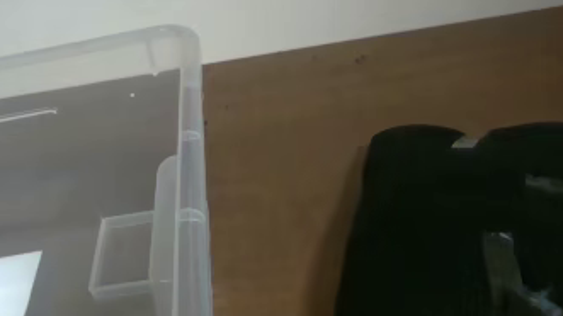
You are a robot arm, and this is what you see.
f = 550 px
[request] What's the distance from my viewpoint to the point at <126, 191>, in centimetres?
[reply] Approximately 38.4 centimetres
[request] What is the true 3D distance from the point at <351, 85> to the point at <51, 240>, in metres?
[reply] Approximately 0.309 metres
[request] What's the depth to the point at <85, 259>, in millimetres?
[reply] Approximately 361 millimetres
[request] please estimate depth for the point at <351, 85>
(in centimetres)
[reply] Approximately 54.2 centimetres
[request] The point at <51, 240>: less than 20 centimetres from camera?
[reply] No
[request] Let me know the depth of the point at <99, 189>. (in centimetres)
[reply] Approximately 38.1 centimetres
